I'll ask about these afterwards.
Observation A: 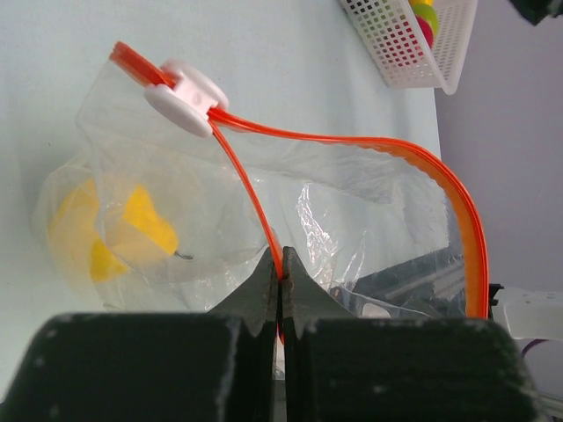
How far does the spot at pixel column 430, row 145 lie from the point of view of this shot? 727 mm
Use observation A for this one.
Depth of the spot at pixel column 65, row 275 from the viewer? 248 mm
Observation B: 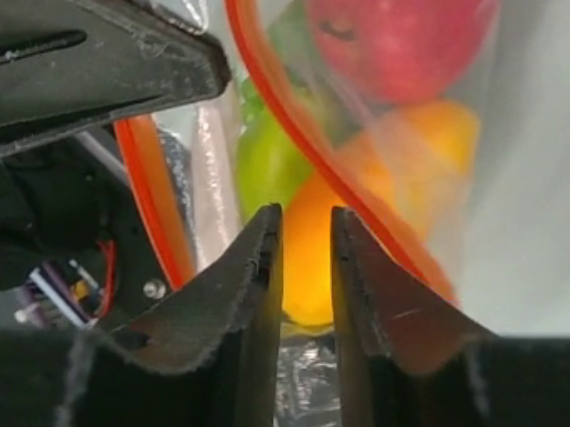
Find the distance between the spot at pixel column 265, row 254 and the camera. 116 mm
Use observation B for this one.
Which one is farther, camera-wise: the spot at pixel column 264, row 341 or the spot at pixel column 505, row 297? The spot at pixel column 505, row 297
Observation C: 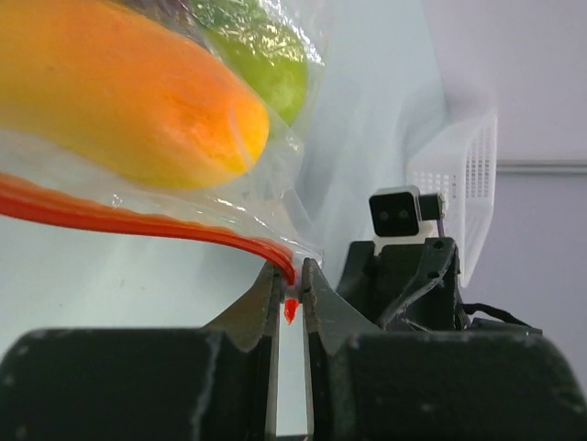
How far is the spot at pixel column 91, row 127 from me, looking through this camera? 181 mm
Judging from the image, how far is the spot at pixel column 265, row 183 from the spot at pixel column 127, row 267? 137 mm
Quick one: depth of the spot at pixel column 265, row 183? 307 mm
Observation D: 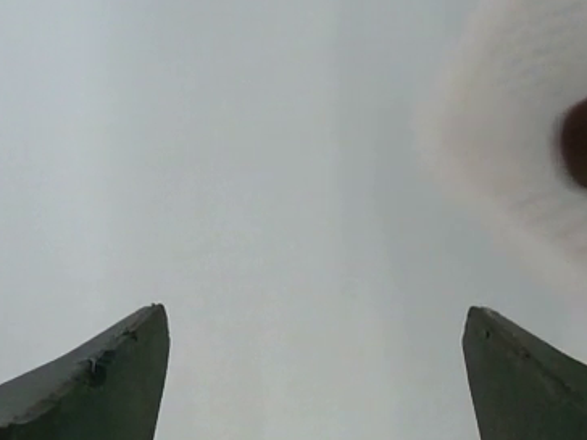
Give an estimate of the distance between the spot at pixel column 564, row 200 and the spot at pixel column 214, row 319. 263 mm
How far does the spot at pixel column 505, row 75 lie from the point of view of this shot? 371 mm
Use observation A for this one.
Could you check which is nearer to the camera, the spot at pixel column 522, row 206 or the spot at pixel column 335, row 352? The spot at pixel column 335, row 352
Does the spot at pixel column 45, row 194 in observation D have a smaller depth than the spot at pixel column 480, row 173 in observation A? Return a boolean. True
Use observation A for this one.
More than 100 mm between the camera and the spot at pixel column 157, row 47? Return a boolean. True
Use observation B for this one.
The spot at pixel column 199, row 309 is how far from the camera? 91 mm
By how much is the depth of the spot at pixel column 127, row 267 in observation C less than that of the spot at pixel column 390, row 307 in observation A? 314 mm
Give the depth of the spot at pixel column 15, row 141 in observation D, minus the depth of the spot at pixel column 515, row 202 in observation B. 268 mm
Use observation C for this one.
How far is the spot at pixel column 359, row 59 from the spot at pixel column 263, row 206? 254 mm
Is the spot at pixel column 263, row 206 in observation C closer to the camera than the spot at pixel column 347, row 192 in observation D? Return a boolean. True
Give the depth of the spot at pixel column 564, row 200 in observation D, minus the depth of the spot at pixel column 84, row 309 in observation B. -125 mm
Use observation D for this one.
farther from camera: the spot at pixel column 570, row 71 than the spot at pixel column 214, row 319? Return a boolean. False
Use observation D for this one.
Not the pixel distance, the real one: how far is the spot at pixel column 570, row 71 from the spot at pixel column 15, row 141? 497 mm
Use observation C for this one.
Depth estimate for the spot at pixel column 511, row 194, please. 902 mm
